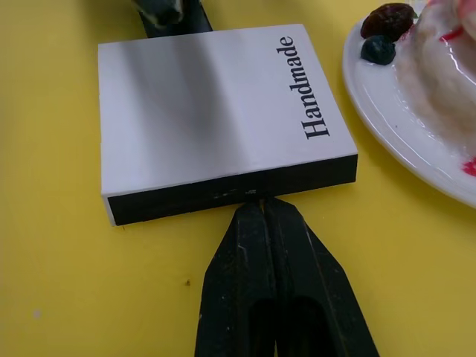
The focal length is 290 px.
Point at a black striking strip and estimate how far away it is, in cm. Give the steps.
Location: (245, 187)
Endpoints: (111, 211), (355, 168)
Apparent span = √((355 − 111)² + (211 − 168)²) = 248 px
Actual span ≈ 8.0 cm
Distance = focal length × actual span / apparent span = 290 × 8.0 / 248 = 9.4 cm
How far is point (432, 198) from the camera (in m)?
0.11
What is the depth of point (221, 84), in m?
0.10
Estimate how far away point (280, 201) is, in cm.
9.3
